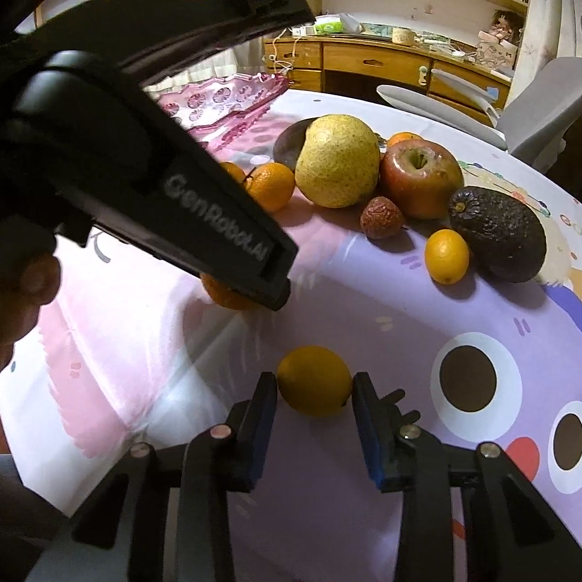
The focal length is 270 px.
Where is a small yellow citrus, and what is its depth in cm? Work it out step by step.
Location: (314, 381)
Endpoints: (282, 359), (346, 402)
Size in pixels = √((346 − 282)² + (402 − 359)²) = 77 px
Physical size ≈ 3.5 cm
Distance = focal length × physical size ÷ size in pixels = 270 × 3.5 ÷ 77 = 12.3 cm
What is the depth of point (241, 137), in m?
0.29
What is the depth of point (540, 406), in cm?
12.3
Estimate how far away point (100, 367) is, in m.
0.14
